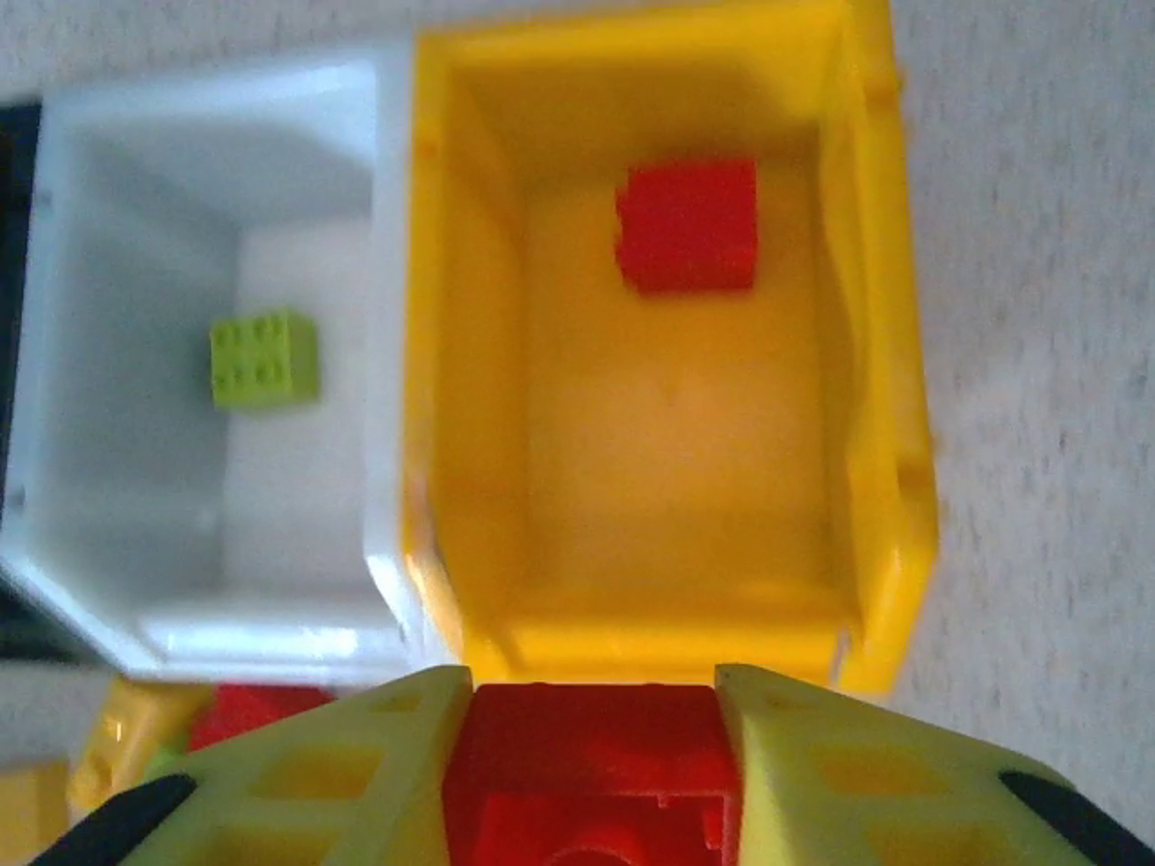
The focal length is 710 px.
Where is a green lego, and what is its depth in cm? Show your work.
Position in the image: (266, 358)
Edges: (210, 365), (318, 356)
Apparent size = sqrt((318 - 210)**2 + (365 - 356)**2) = 108 px
Actual size ~ 3.7 cm
Depth = focal length * actual size / apparent size = 710 * 3.7 / 108 = 24.3 cm
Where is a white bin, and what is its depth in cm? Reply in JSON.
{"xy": [109, 596], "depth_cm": 21.7}
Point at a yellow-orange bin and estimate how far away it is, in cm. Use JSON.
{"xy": [879, 361], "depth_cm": 15.7}
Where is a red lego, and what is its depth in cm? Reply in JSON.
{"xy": [592, 767], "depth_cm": 7.4}
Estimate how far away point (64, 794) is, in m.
0.268
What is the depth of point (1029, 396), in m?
0.218
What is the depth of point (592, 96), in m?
0.199
